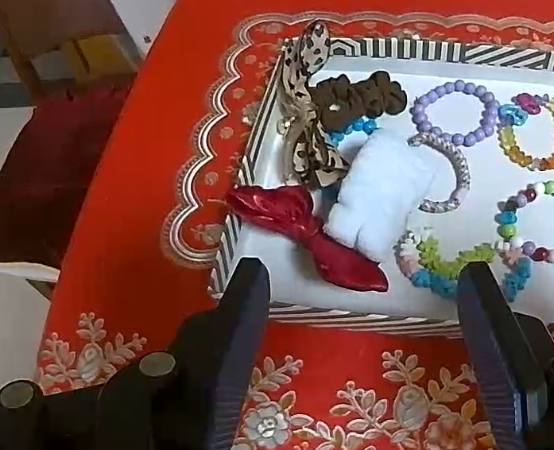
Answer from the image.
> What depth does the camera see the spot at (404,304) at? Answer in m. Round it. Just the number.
0.29
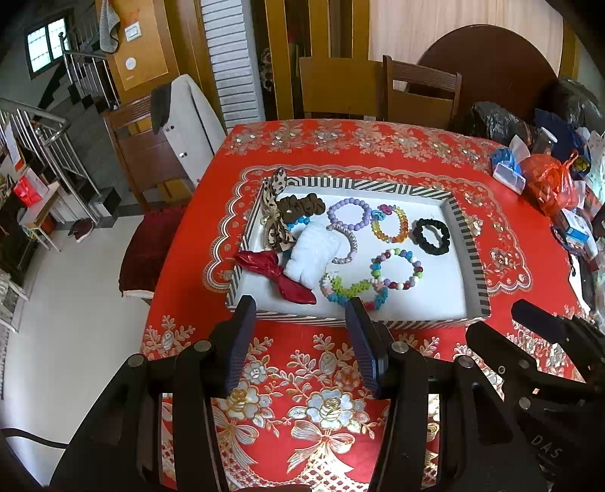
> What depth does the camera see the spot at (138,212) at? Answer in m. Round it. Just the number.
1.55
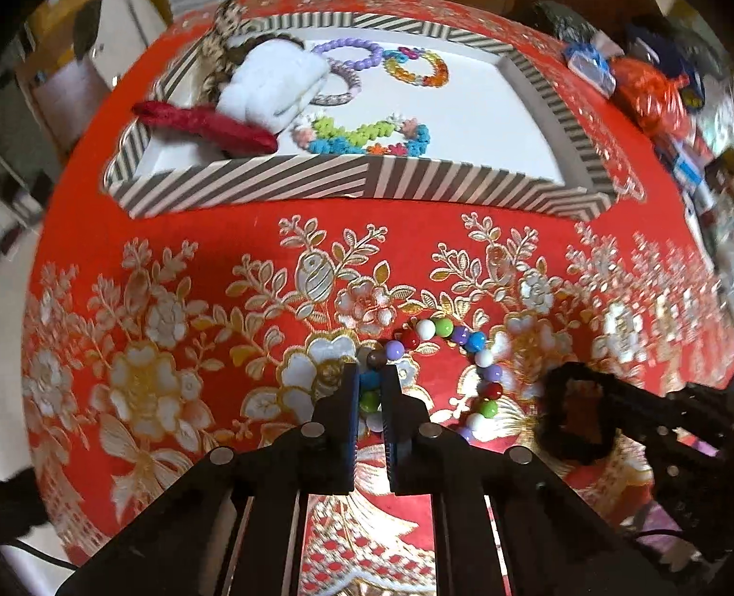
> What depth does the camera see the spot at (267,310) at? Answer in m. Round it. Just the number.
0.13
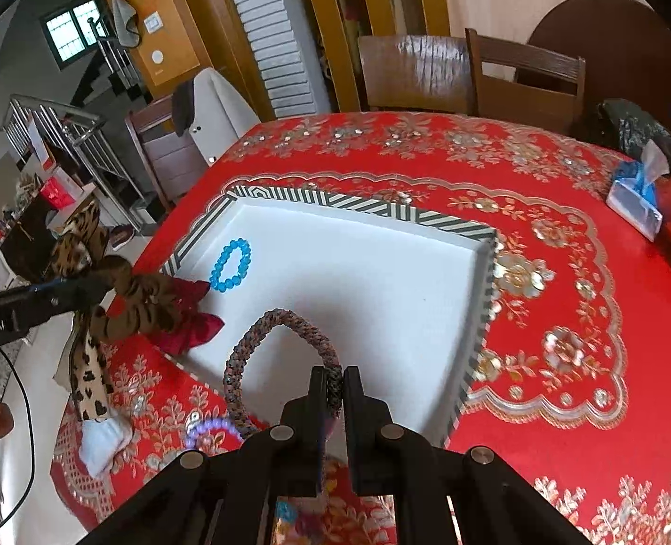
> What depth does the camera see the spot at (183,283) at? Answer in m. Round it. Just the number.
0.30
